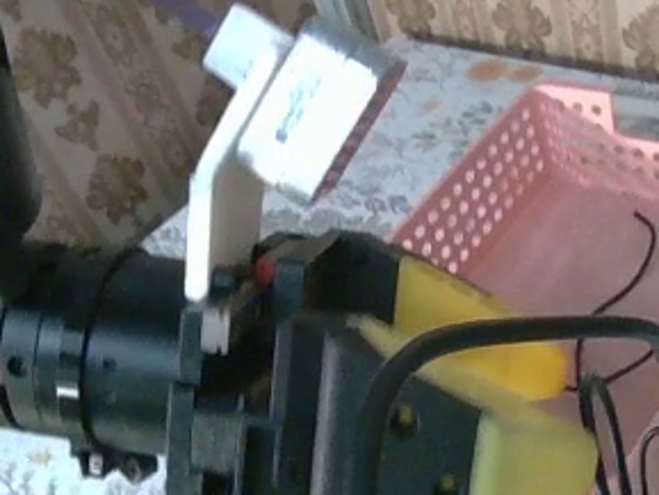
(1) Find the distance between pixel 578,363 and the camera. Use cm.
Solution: Roughly 53.6 cm from the viewpoint.
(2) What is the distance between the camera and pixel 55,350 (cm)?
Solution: Pixel 55,350 sits about 22.5 cm away.
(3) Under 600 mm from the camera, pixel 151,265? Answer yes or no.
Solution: Yes.
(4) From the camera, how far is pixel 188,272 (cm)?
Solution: Depth: 22.0 cm.
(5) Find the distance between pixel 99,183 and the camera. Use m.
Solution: 0.849 m.
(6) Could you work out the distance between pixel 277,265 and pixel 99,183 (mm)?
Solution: Straight line: 646 mm.
